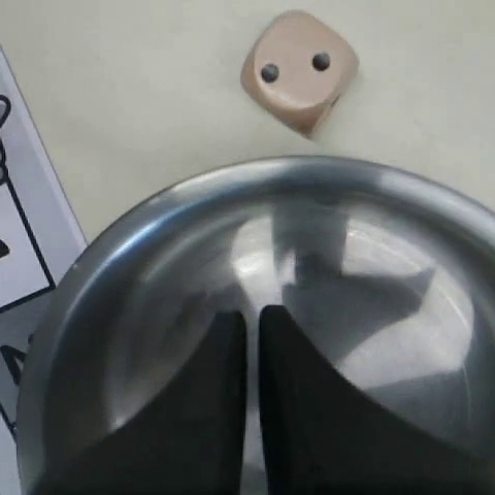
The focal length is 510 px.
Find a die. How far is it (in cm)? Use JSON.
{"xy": [301, 70], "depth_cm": 15.5}
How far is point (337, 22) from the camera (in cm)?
18.0
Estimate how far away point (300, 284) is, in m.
0.19
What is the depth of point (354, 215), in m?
0.18
